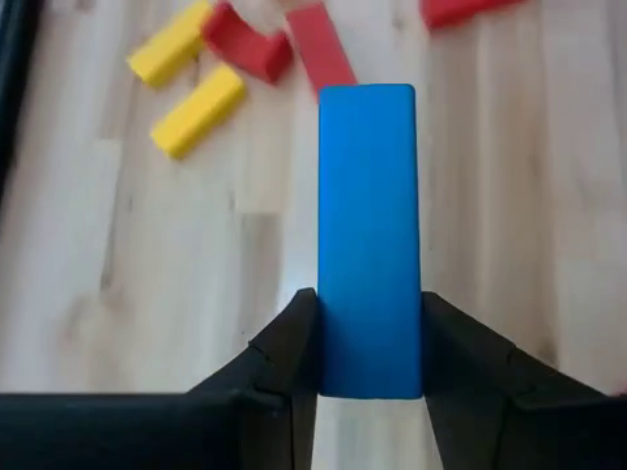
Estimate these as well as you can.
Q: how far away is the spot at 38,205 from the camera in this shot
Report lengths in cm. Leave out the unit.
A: 32.9
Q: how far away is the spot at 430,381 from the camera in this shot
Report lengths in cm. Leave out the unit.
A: 8.8
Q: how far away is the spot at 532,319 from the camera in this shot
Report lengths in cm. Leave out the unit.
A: 25.2
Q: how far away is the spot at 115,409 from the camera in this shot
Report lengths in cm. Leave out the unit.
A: 3.5
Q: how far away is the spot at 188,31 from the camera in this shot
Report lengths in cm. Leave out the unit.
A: 32.1
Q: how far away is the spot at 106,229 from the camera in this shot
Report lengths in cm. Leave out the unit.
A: 31.5
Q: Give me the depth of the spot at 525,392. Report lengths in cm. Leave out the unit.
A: 5.8
